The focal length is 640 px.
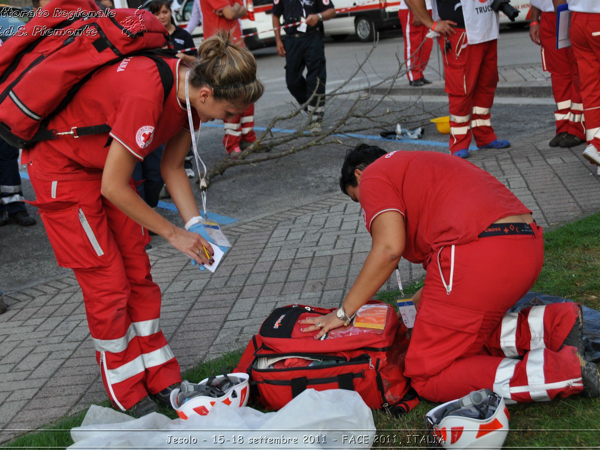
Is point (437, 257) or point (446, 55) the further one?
point (446, 55)

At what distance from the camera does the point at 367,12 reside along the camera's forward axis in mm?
16609

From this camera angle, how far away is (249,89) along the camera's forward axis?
264 cm

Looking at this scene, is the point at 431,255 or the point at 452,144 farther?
the point at 452,144

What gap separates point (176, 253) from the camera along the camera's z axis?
5.26 meters

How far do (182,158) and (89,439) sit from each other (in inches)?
55.0

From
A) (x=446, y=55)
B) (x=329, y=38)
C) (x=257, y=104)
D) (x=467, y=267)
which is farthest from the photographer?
(x=329, y=38)

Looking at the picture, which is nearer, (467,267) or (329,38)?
(467,267)

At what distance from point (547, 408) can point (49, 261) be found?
4.15 m

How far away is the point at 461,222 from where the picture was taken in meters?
2.65

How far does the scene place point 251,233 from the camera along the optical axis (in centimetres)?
542

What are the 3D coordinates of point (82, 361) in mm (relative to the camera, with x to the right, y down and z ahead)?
(-1251, 784, 3676)

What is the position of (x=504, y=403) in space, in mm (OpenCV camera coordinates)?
(801, 698, 2483)

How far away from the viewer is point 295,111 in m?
7.14

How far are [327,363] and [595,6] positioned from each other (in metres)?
3.80

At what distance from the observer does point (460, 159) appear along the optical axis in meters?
2.94

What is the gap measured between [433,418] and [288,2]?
6.99 metres

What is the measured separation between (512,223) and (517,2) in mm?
11503

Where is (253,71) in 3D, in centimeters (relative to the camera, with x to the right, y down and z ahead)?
(-19, -64, 265)

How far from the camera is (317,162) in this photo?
733cm

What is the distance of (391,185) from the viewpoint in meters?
2.72

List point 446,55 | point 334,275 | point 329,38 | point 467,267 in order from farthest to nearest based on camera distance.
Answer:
point 329,38
point 446,55
point 334,275
point 467,267

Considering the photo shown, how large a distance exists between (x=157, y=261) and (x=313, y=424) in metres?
3.01
